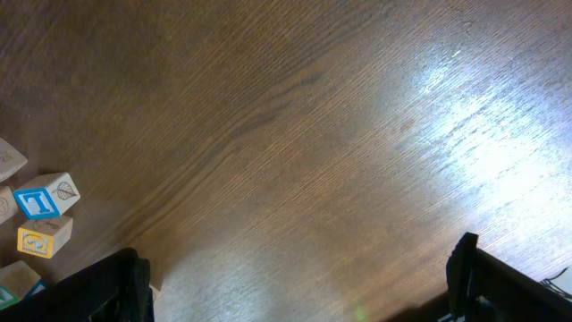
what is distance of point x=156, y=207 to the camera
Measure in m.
The depth is 0.296 m.
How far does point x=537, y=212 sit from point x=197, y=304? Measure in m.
Somewhere around 0.406 m.
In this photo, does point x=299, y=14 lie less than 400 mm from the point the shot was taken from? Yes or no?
yes
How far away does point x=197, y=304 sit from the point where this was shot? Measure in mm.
Maybe 358 mm.
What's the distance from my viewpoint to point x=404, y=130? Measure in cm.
Estimated at 26.9 cm.
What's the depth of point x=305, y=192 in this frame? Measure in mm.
About 293 mm from the camera.
